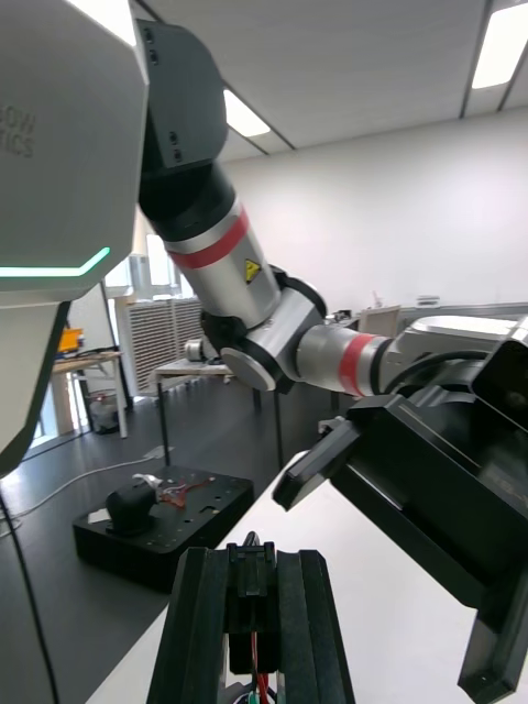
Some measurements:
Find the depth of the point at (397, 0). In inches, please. 100.2 in.
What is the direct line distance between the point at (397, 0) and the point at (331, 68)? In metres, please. 0.767 m.
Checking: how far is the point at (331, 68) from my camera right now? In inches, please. 128.4 in.
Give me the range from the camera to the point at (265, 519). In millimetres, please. 814 mm.
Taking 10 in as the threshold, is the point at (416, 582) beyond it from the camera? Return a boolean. True
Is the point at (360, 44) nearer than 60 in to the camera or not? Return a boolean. False
